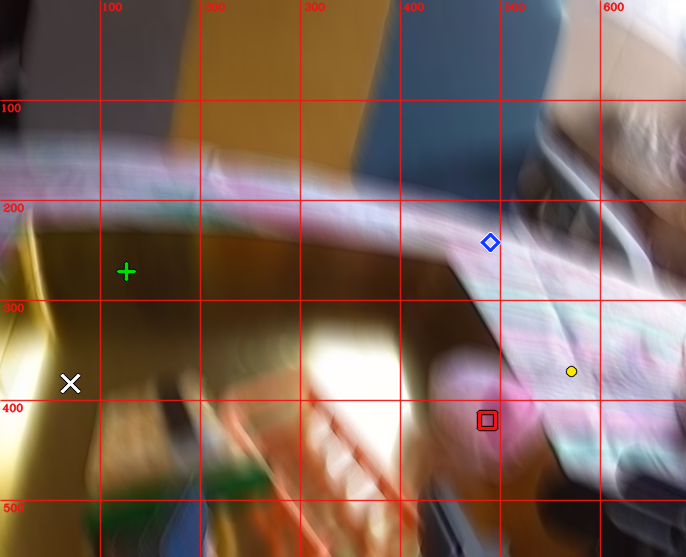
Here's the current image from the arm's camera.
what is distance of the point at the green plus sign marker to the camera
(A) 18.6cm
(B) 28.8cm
(B) 28.8cm
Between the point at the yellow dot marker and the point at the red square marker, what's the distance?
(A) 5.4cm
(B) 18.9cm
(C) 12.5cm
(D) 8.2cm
(B) 18.9cm
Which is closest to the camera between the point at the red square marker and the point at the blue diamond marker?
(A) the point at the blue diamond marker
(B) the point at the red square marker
(B) the point at the red square marker
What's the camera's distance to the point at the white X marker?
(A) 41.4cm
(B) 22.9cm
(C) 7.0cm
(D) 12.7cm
(B) 22.9cm
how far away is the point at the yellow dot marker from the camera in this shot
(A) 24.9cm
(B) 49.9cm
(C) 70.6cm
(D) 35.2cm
(D) 35.2cm
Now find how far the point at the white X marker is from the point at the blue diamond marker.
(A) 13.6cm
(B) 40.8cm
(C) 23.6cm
(B) 40.8cm
